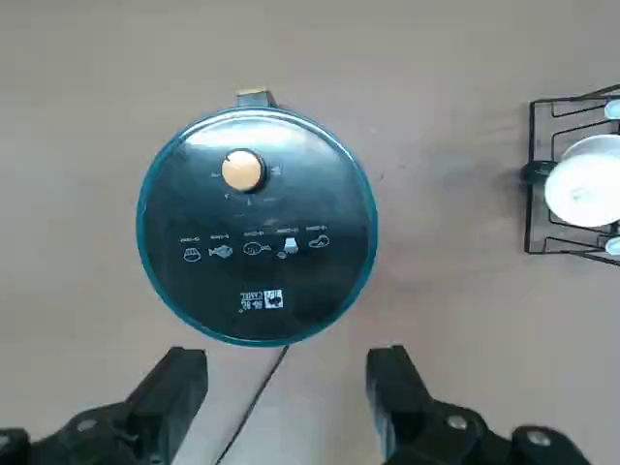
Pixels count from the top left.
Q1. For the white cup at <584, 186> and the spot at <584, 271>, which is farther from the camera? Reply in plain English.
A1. Of the pair the white cup at <584, 186> and the spot at <584, 271>, the one farther out is the spot at <584, 271>.

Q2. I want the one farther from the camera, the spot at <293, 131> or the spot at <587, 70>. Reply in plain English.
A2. Comparing the spot at <587, 70> and the spot at <293, 131>, the more distant object is the spot at <587, 70>.

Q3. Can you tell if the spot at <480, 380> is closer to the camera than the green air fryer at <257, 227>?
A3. no

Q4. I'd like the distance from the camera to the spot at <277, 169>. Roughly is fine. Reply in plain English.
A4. The estimated depth of the spot at <277, 169> from the camera is 12 inches.

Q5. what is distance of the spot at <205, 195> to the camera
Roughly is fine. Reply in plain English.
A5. The camera sees the spot at <205, 195> at a depth of 12 inches.

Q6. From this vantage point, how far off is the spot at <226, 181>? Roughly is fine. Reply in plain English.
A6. The spot at <226, 181> appears at a camera distance of 12 inches.

